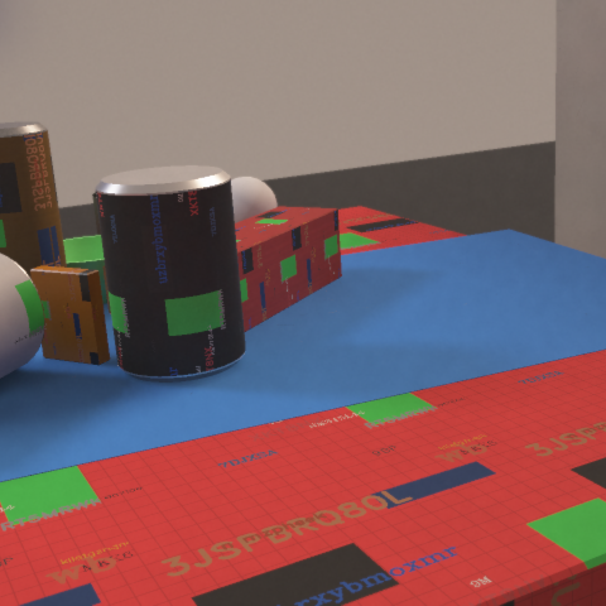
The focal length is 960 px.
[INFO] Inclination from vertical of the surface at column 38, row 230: 0 degrees
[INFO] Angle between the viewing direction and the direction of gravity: 74 degrees
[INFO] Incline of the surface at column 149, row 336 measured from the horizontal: 90 degrees
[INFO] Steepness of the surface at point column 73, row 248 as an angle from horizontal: 67 degrees
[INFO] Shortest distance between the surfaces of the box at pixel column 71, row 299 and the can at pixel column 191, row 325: 0.9 centimeters
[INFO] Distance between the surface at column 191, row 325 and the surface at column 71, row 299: 8.6 centimeters
